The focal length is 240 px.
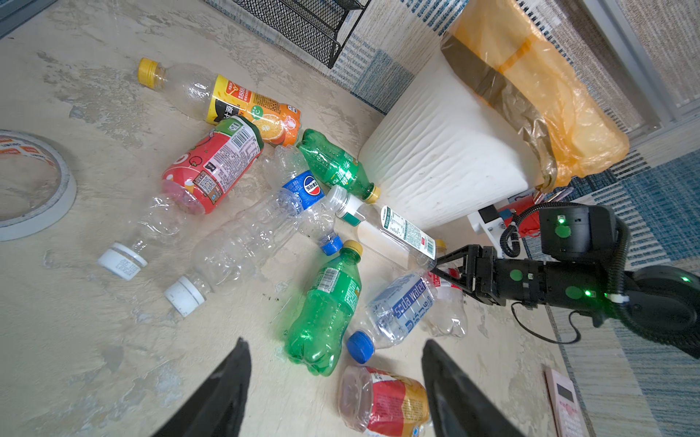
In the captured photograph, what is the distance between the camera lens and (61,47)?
298mm

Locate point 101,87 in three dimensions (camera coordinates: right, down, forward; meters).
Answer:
(-0.290, -0.143, 0.302)

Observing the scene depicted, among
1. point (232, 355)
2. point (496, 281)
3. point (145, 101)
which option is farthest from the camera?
point (496, 281)

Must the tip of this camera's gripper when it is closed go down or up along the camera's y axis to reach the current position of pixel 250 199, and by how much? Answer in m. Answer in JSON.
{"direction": "up", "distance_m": 0.067}

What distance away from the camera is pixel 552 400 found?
50.2 cm

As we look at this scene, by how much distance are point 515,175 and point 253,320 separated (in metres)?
0.36

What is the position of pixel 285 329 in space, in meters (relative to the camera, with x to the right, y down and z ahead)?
(-0.062, 0.135, 0.299)

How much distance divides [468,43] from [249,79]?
34.8 centimetres

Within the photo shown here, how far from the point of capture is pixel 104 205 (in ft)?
0.84

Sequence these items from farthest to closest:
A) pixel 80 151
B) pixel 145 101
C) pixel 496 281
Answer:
pixel 496 281, pixel 145 101, pixel 80 151

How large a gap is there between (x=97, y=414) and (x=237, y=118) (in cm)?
29.7

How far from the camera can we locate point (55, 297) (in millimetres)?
211

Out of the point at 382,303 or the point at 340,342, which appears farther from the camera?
the point at 382,303

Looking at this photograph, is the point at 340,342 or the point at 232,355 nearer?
the point at 232,355

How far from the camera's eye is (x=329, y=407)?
0.29 metres

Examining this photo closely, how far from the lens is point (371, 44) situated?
1.765ft

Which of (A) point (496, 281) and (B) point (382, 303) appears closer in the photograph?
(B) point (382, 303)

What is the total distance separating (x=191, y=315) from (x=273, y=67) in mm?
436

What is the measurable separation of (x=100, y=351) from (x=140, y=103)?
0.27m

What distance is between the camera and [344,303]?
11.22 inches

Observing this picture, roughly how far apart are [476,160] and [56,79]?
1.675 feet

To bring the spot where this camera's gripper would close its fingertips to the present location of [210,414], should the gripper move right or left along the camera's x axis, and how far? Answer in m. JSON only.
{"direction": "left", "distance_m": 0.032}

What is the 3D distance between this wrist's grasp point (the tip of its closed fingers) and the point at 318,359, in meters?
0.18

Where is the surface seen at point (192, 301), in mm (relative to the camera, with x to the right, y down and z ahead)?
(-133, 78, 227)

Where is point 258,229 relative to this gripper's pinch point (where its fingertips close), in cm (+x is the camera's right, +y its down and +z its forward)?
(-8.3, -3.3, 17.3)

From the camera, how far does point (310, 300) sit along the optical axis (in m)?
0.29

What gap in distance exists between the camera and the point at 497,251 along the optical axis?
1.240 feet
